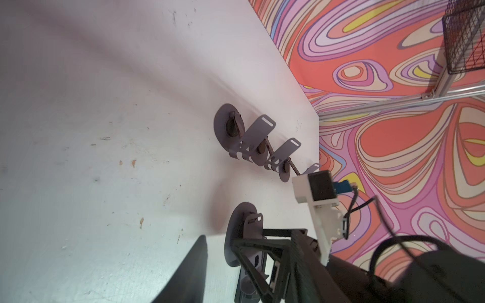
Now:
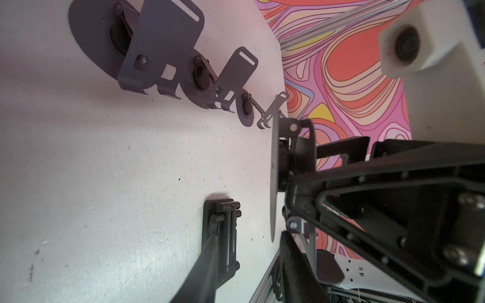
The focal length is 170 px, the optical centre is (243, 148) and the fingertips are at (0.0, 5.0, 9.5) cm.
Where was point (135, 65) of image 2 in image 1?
[238, 144]
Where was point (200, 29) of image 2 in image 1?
[272, 129]
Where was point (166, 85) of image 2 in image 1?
[246, 153]
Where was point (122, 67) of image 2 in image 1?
[233, 146]
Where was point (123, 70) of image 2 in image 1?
[232, 147]
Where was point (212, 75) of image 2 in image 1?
[269, 147]
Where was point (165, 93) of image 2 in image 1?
[245, 158]
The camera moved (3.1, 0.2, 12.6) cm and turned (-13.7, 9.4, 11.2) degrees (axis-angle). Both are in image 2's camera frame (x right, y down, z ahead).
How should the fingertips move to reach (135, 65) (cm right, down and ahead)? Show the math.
Match in image 1: (238, 144)
Lens distortion: small
Corrected for the turn = (238, 144) rotated by (13.7, -9.4, -11.2) degrees = (204, 106)
Shift in x = 204 - 135 = 69 px
Pixels from centre = 204 - 243 = -39 px
Depth = (focal length · move right - pixels from centre · move ahead) / shift = (170 · 3.1 - (-39) · 12.6) / 69 = (527 - (-491.4)) / 69 = 1018.4 / 69 = 14.8 cm
Right of the camera ≈ -9.5 cm
Down from the camera ≈ -6.9 cm
From the fingertips = (right, down, depth) - fingertips = (-9.5, -6.9, 14.8) - (0.0, 5.0, 9.5) = (-9.5, -11.9, 5.3) cm
Between the fingers? no
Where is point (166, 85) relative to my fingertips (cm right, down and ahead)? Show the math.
Match in image 1: (246, 153)
Lens distortion: small
Corrected for the turn = (246, 153) rotated by (13.7, -9.4, -11.2) degrees = (215, 114)
Shift in x = 215 - 166 = 49 px
Pixels from centre = 215 - 243 = -28 px
Depth = (focal length · move right - pixels from centre · move ahead) / shift = (170 · 3.1 - (-28) · 12.6) / 49 = (527 - (-352.8)) / 49 = 879.8 / 49 = 18.0 cm
Right of the camera ≈ -8.2 cm
Down from the camera ≈ -6.3 cm
From the fingertips = (right, down, depth) - fingertips = (-8.2, -6.3, 18.0) - (0.0, 5.0, 9.5) = (-8.2, -11.3, 8.5) cm
Between the fingers? no
